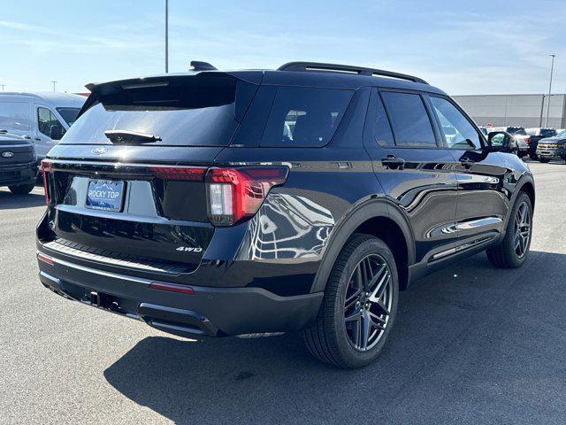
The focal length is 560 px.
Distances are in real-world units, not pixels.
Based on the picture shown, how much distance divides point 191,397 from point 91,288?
81cm

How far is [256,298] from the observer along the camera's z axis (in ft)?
9.14

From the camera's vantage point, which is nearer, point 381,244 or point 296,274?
point 296,274

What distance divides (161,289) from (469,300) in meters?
3.03

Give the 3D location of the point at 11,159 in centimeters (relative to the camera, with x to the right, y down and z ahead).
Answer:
(-530, -103, 1098)

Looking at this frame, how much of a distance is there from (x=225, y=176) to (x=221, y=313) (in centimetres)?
66

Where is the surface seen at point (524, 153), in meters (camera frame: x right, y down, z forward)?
(12.29, -2.99, 28.59)

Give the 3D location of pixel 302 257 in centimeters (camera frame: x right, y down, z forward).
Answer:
(10, 23, 293)

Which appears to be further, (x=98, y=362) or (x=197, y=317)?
(x=98, y=362)

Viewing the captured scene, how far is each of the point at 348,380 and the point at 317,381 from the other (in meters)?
0.18

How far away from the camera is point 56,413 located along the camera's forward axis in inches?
115

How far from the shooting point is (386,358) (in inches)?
142

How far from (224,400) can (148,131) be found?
1518mm

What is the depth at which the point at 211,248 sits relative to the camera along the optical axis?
8.87 ft

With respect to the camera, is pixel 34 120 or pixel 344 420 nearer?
pixel 344 420

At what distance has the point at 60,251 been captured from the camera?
3.29 meters

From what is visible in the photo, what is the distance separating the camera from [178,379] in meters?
3.32

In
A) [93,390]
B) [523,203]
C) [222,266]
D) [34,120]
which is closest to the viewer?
[222,266]

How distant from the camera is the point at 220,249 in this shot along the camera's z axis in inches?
106

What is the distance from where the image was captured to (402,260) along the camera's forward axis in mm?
3943

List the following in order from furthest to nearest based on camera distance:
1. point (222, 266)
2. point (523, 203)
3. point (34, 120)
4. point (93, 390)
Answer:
point (34, 120) → point (523, 203) → point (93, 390) → point (222, 266)

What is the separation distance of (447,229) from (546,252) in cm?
294

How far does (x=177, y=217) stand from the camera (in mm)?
2799
